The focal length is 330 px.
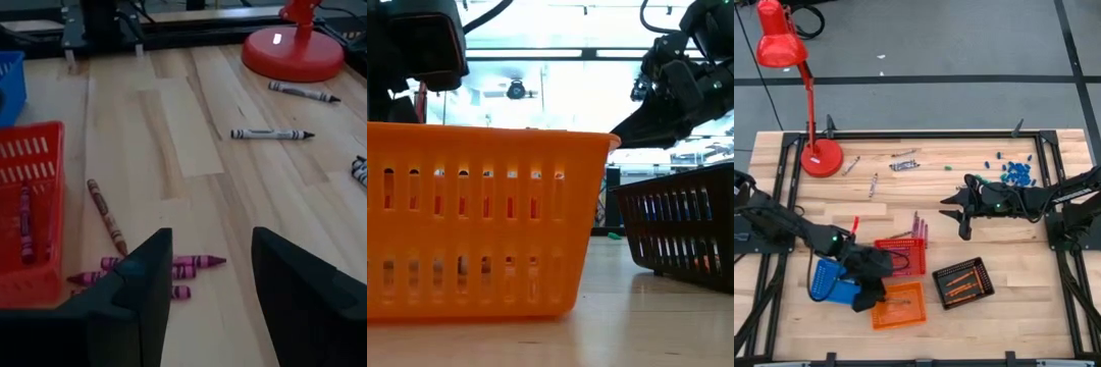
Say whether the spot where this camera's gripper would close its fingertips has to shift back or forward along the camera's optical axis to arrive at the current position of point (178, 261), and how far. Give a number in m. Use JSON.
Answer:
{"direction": "forward", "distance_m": 0.136}

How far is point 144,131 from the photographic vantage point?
0.372m

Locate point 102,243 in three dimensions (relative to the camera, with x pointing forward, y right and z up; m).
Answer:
(0.262, -0.064, -0.047)

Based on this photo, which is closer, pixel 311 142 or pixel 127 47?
pixel 311 142

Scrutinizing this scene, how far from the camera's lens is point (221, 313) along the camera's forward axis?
0.221 m

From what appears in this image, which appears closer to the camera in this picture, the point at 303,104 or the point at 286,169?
the point at 286,169

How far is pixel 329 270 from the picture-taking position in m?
0.074

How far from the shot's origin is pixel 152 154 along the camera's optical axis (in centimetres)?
34.4

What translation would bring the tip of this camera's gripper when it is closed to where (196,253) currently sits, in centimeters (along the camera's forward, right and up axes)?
(14.7, 0.0, -3.5)

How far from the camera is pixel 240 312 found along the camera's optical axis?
221 mm

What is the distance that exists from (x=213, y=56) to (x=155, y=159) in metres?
0.261

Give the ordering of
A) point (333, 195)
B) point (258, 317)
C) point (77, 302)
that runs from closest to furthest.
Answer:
point (77, 302)
point (258, 317)
point (333, 195)

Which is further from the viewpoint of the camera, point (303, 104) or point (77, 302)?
point (303, 104)

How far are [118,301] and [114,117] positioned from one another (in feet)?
1.160

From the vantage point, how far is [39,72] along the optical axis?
47.9 centimetres

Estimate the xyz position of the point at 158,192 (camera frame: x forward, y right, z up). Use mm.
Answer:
(304, -23, -8)

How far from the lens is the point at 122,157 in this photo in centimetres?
33.9

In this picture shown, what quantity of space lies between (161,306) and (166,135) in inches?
11.75

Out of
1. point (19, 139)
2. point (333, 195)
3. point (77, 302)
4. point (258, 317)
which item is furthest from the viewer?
point (333, 195)

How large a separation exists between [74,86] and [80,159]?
0.521ft

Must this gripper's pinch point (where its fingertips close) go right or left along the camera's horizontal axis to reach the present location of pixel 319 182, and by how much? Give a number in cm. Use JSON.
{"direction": "right", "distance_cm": 11.9}

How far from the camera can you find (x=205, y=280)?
0.239 metres

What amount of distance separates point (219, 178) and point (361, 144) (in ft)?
0.550

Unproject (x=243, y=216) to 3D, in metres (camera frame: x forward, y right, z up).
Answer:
(0.283, 0.051, -0.028)

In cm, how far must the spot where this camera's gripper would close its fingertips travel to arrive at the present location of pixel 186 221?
17.0

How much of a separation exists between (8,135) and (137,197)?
120 millimetres

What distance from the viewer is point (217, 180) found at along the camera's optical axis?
1.032ft
